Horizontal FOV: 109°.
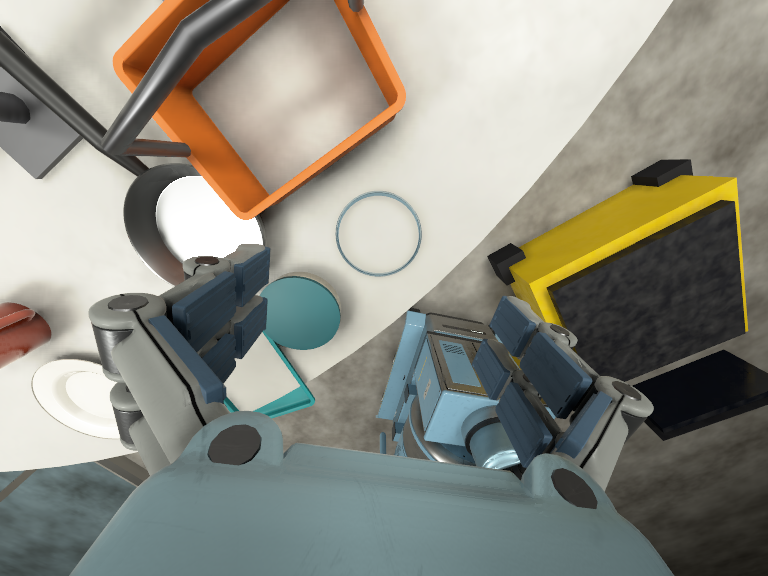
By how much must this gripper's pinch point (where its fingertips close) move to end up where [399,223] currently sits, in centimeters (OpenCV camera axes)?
(2.1, -9.6, 20.2)

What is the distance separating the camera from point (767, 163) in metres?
1.14

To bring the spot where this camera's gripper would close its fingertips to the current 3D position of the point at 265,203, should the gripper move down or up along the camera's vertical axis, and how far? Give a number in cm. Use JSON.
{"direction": "up", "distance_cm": 9.2}

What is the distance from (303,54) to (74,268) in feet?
1.34

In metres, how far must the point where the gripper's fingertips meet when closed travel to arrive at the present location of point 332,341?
0.30

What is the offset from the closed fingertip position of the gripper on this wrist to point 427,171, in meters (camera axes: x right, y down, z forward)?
(0.053, -0.151, 0.177)

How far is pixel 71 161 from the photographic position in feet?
1.04

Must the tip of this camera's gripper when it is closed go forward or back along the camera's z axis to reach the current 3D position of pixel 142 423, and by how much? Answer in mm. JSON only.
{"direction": "back", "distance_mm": 71}

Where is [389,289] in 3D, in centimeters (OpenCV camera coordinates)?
(0.8, 0.2, 38.9)

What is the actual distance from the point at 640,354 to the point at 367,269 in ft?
4.44

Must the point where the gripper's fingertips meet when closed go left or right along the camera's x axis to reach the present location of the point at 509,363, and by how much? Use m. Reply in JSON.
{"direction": "right", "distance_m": 0.064}

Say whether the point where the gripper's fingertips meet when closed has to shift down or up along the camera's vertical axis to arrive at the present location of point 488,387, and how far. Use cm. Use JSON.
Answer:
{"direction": "down", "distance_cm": 3.8}

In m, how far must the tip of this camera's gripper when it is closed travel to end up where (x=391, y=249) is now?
0.23

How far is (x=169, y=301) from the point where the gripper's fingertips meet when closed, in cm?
9.2

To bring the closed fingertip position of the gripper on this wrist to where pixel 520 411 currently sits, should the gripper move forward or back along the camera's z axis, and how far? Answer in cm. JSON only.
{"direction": "back", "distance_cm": 3.4}

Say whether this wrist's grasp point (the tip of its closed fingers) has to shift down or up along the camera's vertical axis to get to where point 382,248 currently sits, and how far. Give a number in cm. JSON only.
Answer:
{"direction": "up", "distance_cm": 6.5}

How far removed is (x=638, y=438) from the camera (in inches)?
73.06

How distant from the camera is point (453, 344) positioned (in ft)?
3.66

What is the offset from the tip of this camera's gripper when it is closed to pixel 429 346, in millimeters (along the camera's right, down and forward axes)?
(184, 222, 946)

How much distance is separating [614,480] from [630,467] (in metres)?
0.17
